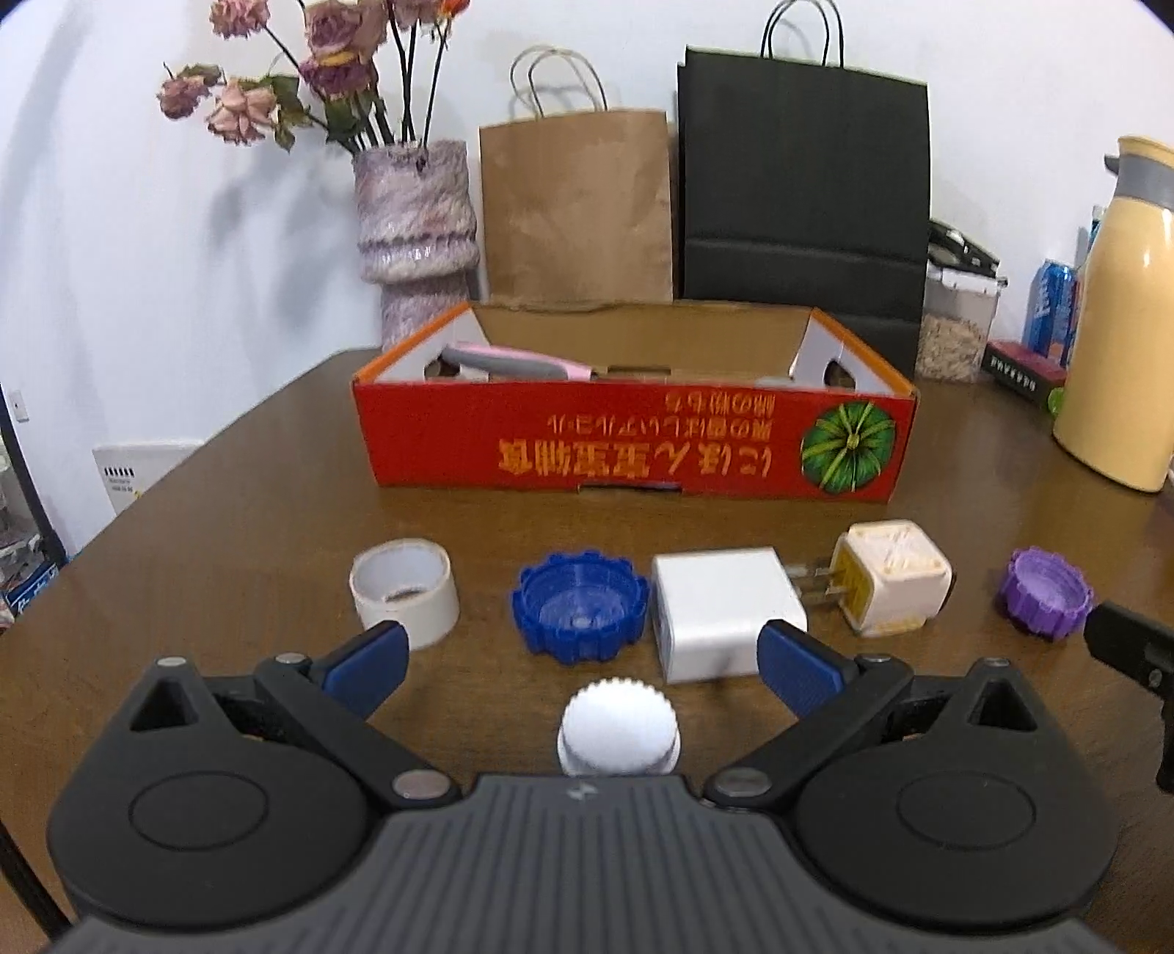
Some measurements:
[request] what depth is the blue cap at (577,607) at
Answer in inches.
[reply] Roughly 8.8 in from the viewpoint.
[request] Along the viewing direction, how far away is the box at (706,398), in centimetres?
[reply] 27.6 cm or so.
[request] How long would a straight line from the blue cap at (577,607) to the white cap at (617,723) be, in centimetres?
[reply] Straight line: 7.1 cm.
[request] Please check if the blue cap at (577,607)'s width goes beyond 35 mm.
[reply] Yes.
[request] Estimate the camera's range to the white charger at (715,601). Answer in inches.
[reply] Roughly 7.6 in.
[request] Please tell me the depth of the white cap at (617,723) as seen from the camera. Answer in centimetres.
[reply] It's 15.8 cm away.
